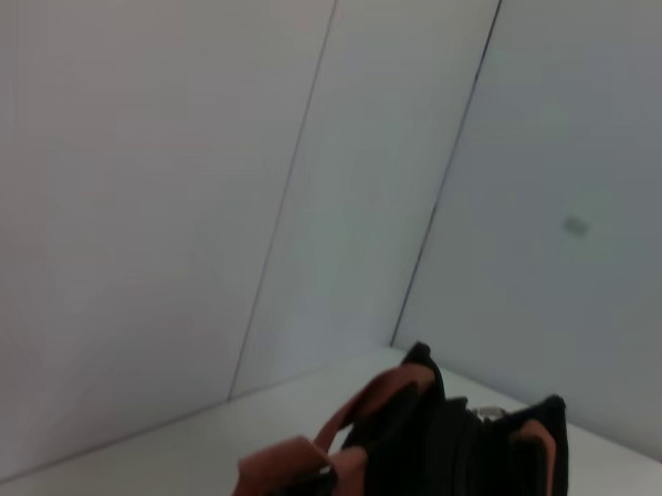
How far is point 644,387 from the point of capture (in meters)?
0.962

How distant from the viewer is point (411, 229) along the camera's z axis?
0.985 meters

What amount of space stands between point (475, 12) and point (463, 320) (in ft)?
1.481

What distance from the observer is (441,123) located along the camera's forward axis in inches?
36.90

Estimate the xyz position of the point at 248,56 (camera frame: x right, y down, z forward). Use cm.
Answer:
(-6.6, -15.2, 53.6)

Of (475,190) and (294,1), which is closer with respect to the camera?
(294,1)

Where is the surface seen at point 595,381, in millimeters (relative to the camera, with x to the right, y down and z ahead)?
(381, 194, 988)

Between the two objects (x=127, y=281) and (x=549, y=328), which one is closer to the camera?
(x=127, y=281)

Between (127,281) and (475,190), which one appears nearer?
(127,281)

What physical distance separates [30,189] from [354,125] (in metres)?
0.389

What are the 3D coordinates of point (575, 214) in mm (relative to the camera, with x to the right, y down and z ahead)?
(346, -47, 964)

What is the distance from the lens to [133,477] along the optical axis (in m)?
0.531

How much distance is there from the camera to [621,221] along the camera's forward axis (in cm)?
94.1

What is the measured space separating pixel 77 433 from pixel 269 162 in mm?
277

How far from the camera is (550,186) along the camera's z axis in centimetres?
97.3

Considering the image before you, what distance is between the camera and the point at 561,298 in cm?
98.8

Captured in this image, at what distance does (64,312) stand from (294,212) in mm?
270

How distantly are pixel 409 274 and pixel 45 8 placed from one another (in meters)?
0.743

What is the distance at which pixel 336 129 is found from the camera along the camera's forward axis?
0.696 meters

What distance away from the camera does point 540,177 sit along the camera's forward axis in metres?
0.977

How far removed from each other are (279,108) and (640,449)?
2.422 ft
